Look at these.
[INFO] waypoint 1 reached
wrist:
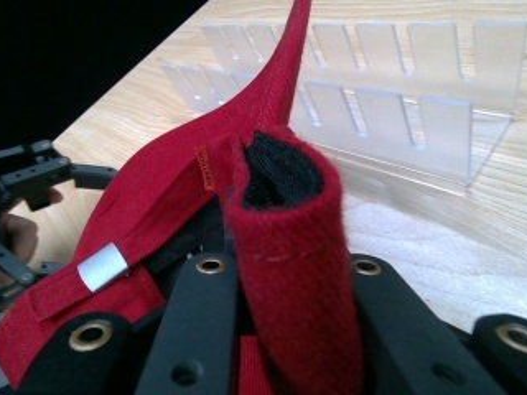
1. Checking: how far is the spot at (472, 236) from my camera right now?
Approximately 21cm.
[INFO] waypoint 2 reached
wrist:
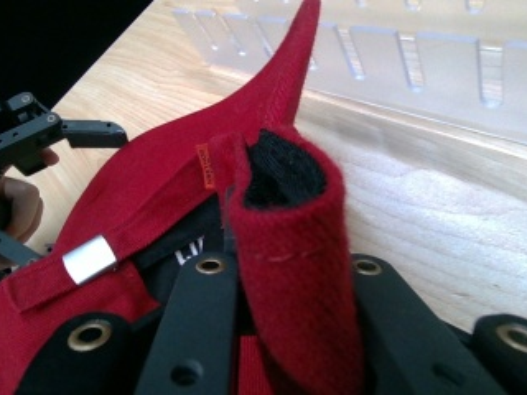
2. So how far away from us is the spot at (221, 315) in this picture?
Approximately 6cm.
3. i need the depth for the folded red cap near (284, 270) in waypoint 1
Approximately 6cm.
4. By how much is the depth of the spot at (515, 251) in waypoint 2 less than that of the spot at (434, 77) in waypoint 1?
8cm.
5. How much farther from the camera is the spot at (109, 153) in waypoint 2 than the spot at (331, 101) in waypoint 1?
13cm.
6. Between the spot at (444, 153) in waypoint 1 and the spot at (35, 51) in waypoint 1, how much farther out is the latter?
Approximately 45cm.
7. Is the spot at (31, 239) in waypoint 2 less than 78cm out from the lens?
Yes.
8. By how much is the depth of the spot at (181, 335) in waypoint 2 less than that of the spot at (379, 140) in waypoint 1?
18cm.
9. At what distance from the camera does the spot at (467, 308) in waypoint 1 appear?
Approximately 19cm.
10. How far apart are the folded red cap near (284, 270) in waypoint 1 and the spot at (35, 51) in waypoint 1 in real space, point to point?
Approximately 82cm.
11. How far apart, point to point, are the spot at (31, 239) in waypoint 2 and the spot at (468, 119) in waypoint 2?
Approximately 39cm.
